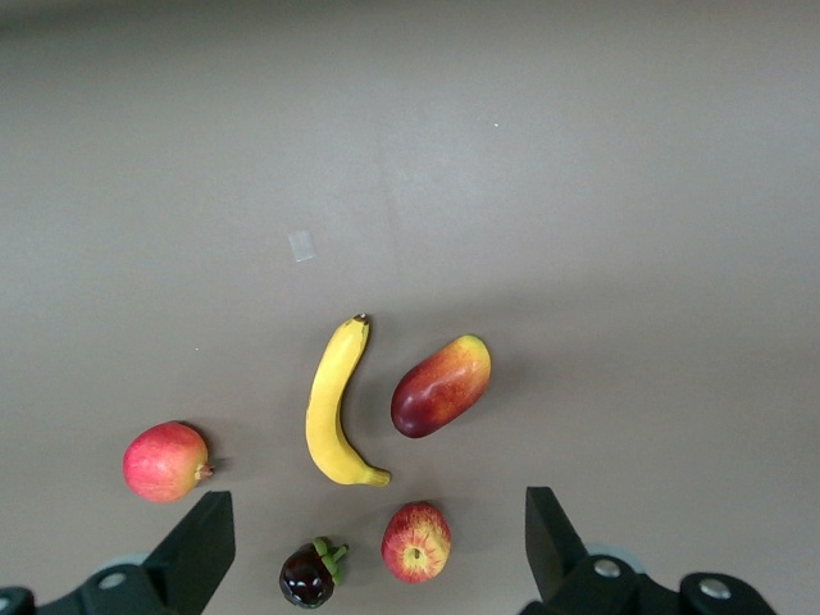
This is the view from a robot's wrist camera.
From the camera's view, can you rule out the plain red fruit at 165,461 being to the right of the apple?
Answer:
yes
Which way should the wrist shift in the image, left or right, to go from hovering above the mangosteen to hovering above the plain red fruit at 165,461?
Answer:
left
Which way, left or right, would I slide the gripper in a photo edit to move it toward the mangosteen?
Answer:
left
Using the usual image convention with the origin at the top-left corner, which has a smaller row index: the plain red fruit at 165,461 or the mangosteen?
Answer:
the plain red fruit
